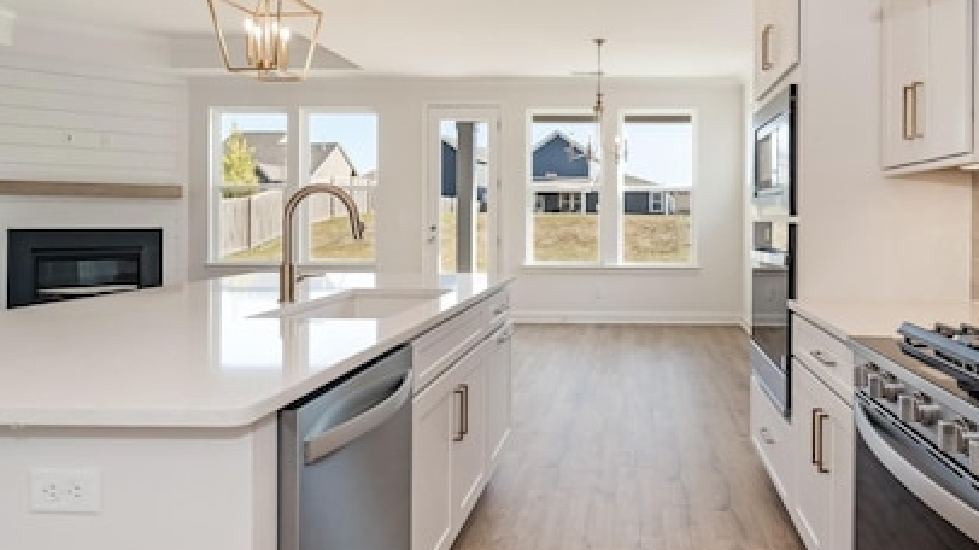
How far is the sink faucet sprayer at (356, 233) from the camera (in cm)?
243.4
